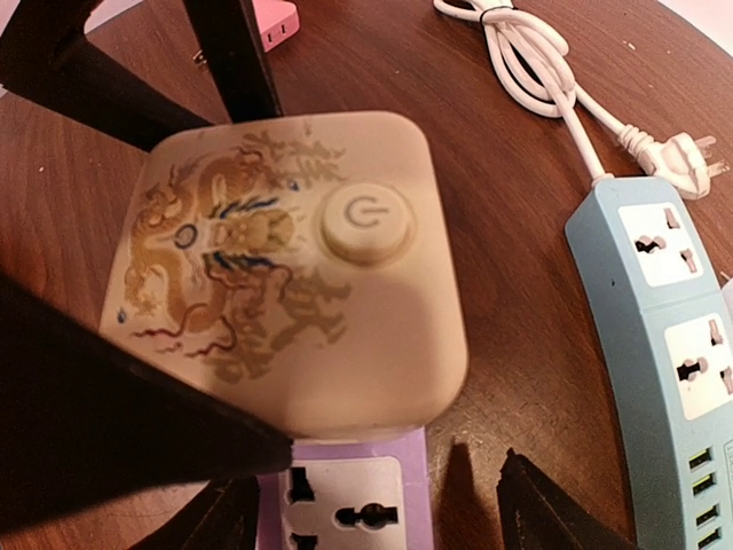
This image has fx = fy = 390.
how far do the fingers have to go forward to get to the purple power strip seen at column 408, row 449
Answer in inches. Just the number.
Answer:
0.3
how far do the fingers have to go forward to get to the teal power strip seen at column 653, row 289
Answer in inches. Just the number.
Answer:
1.5
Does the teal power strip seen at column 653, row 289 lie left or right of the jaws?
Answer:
right
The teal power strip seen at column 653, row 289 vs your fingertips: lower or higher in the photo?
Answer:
higher
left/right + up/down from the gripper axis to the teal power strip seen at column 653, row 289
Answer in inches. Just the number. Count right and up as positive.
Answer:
(3.9, 1.4)
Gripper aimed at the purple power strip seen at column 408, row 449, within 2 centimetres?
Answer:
yes
